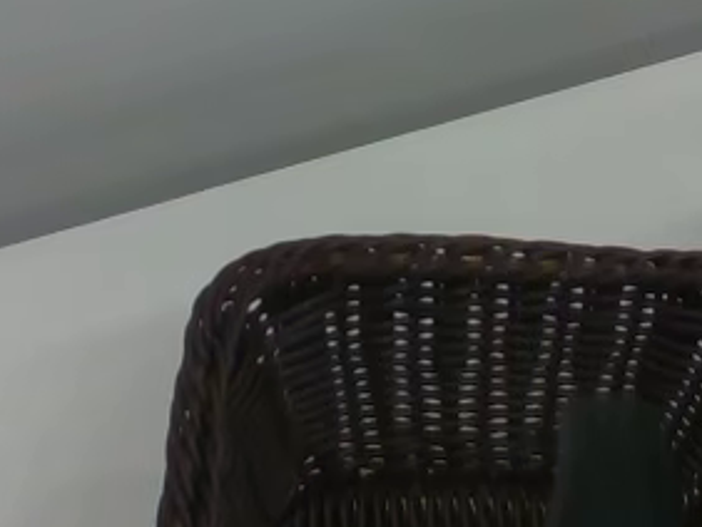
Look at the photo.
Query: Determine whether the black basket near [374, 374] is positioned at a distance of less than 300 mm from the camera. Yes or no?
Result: No
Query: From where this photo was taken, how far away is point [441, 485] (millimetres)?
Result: 614
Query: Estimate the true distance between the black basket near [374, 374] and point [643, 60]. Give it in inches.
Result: 15.2
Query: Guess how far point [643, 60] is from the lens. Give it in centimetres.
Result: 89.8
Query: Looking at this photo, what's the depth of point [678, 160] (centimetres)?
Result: 74.4
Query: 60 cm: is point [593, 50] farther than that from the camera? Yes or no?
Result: Yes
